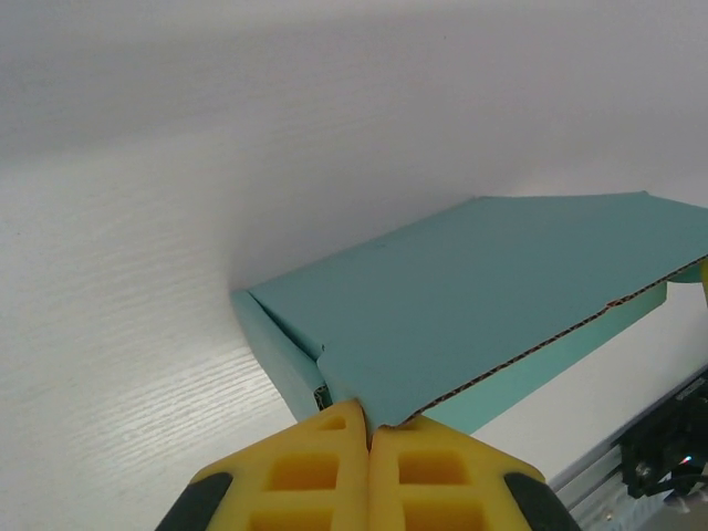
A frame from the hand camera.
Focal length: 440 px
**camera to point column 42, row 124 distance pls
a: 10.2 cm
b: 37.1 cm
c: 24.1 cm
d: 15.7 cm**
d

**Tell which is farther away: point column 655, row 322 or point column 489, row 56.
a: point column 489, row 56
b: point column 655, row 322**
b

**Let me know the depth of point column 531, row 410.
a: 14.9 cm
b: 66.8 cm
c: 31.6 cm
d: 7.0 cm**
c

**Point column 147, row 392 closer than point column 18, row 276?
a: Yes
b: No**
b

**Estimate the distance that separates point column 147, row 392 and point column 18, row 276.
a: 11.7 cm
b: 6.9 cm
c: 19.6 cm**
b

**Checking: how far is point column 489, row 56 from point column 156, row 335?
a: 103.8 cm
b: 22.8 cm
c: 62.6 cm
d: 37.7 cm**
b

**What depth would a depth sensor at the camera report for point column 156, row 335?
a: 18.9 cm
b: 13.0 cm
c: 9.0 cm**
a

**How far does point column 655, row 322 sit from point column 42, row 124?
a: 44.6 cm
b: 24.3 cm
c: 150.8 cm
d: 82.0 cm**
a

